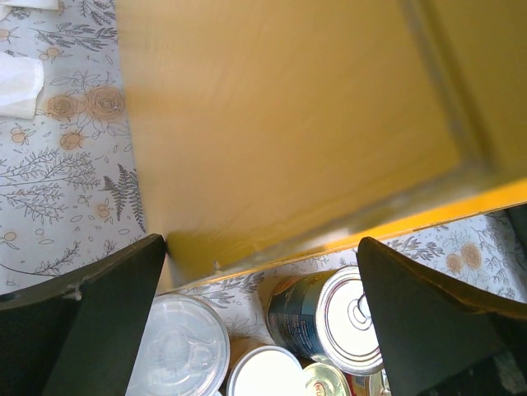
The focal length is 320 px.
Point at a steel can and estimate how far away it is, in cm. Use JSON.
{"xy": [319, 318], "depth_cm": 24.9}
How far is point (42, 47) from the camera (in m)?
0.341
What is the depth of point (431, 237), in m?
0.458
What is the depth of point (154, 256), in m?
0.138
